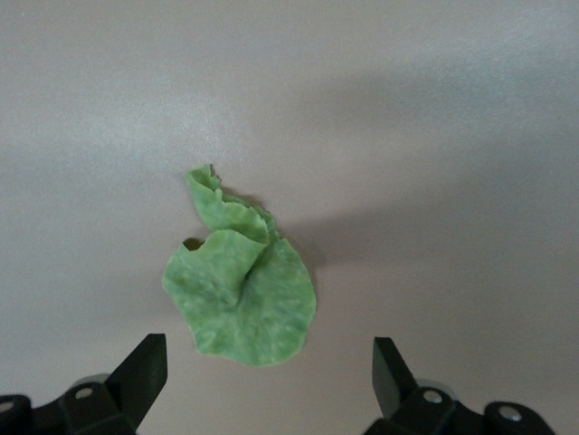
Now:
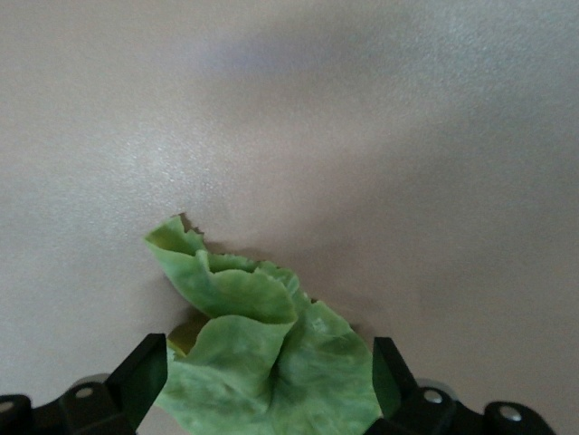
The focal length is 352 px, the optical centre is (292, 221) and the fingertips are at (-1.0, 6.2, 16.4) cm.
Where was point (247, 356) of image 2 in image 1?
[233, 259]
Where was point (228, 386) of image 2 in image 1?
[214, 282]
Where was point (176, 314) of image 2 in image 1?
[192, 229]
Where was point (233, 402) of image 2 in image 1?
[215, 295]
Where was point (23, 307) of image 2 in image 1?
[91, 204]
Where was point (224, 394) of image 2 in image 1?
[211, 288]
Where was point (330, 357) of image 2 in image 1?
[284, 278]
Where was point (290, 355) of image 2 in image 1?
[259, 270]
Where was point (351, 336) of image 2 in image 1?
[300, 266]
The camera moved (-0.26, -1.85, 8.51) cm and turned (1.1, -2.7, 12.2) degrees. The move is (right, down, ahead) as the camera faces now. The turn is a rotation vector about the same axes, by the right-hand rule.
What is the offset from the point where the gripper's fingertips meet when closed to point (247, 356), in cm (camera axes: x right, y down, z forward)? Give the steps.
Same point in image 1: (233, 259)
Lens distortion: small
Corrected for the turn = (233, 259) rotated by (-1.1, 2.7, -12.2) degrees = (260, 275)
Disparity in y = 275 - 356 = -81 px
Pixels from centre = 275 - 221 = 54 px
Depth = (focal length · move down - pixels from centre · move ahead) / disparity = (352 · (-1.85) - 54 · 8.51) / (-81) = (-651.2 - 459.54) / (-81) = -1110.74 / (-81) = 13.7 cm
Right of the camera = (x - centre x) · depth / focal length = (247 - 292) · 13.7 / 352 = -1.8 cm
Down from the camera = (y - centre y) · depth / focal length = (356 - 221) · 13.7 / 352 = 5.3 cm
Offset = (right, down, depth) - fingertips = (-1.8, 5.3, 13.7) - (-1.0, 6.2, 16.4) = (-0.8, -0.9, -2.7) cm
Would closing now pinch that exact spot? maybe
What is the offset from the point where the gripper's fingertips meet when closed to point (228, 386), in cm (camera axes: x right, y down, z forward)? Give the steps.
Same point in image 1: (214, 282)
Lens distortion: small
Corrected for the turn = (214, 282) rotated by (-1.1, 2.7, -12.2) degrees = (246, 302)
Disparity in y = 302 - 386 = -84 px
Pixels from centre = 302 - 221 = 81 px
Depth = (focal length · move down - pixels from centre · move ahead) / disparity = (352 · (-1.85) - 81 · 8.51) / (-84) = (-651.2 - 689.31) / (-84) = -1340.51 / (-84) = 16.0 cm
Right of the camera = (x - centre x) · depth / focal length = (228 - 292) · 16.0 / 352 = -2.9 cm
Down from the camera = (y - centre y) · depth / focal length = (386 - 221) · 16.0 / 352 = 7.5 cm
Offset = (right, down, depth) - fingertips = (-2.9, 7.5, 16.0) - (-1.0, 6.2, 16.4) = (-1.9, 1.3, -0.4) cm
Would closing now pinch that exact spot? maybe
